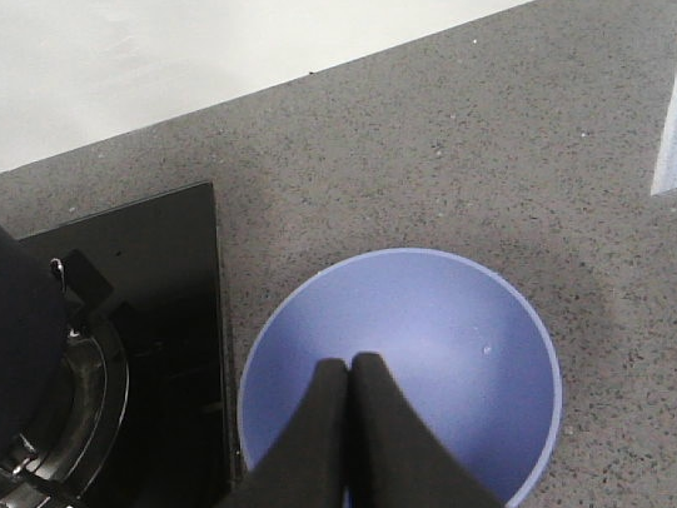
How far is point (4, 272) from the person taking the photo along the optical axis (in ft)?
1.027

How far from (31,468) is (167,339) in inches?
4.12

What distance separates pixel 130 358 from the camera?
0.413 metres

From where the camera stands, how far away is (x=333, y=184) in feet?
1.547

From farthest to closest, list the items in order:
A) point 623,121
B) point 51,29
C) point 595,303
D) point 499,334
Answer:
point 51,29, point 623,121, point 595,303, point 499,334

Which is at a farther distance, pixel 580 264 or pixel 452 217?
pixel 452 217

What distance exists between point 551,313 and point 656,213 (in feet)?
0.325

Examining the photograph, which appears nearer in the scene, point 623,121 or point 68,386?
point 68,386

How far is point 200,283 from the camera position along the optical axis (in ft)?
1.438

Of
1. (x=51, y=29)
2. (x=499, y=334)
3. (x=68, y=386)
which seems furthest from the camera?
(x=51, y=29)

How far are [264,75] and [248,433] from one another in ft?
1.205

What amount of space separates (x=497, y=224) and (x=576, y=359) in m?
0.107

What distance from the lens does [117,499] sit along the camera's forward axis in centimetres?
35.6

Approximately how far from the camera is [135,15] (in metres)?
0.496

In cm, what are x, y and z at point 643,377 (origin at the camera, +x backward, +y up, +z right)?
(-32.7, -6.5, 16.3)

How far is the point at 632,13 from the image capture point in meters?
0.504

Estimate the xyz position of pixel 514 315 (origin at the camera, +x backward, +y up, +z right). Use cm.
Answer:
(-29.7, -3.0, 8.6)

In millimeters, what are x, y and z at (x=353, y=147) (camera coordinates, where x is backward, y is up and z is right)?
(-490, 86, 12)

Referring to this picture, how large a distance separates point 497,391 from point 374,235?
0.152 metres

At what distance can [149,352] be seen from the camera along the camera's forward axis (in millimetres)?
413

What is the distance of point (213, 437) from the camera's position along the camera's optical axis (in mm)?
365

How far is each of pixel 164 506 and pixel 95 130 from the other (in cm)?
35.9

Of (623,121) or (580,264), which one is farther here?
(623,121)
